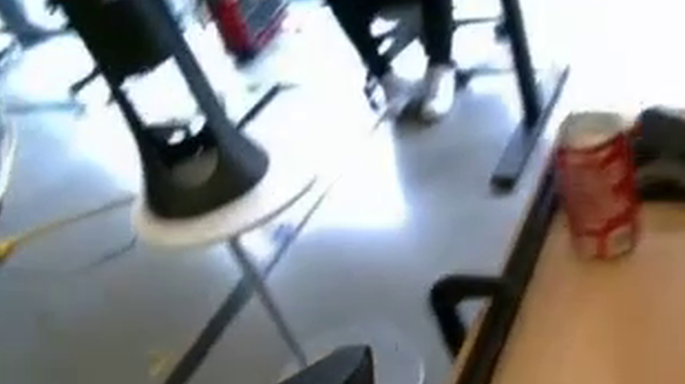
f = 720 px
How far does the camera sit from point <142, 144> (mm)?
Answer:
About 1441 millimetres from the camera.
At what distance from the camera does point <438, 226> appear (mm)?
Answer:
Looks like 2285 millimetres.
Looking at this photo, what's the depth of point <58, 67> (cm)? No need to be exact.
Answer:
About 473 centimetres.
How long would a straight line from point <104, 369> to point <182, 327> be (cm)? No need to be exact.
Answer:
Around 25 centimetres.
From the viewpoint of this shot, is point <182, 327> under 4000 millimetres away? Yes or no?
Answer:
Yes
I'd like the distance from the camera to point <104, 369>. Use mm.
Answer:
I'd estimate 2262 millimetres.
